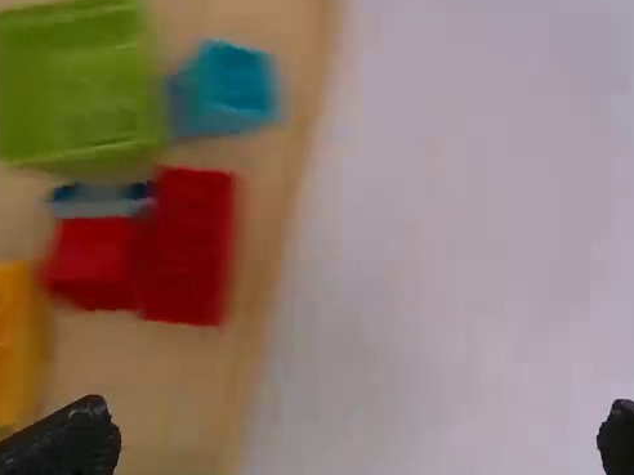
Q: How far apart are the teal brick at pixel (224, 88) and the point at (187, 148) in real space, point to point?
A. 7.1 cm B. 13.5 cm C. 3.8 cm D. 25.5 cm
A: C.
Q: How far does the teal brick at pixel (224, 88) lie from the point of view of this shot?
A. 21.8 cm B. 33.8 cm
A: A.
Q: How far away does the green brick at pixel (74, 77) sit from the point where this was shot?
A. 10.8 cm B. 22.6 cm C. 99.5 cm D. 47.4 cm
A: B.
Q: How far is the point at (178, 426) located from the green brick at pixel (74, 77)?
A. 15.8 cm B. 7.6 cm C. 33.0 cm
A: A.
